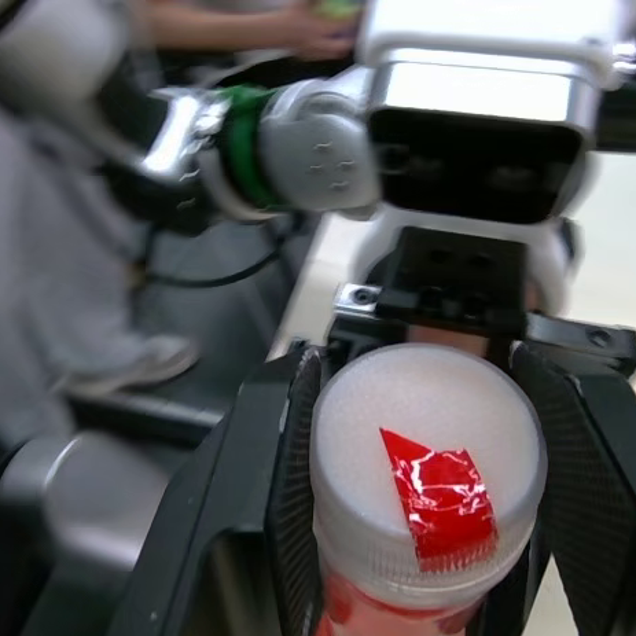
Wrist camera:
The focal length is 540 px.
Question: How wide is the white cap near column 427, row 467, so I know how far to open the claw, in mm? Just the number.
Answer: 33

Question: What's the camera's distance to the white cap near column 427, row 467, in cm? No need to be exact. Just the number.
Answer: 8

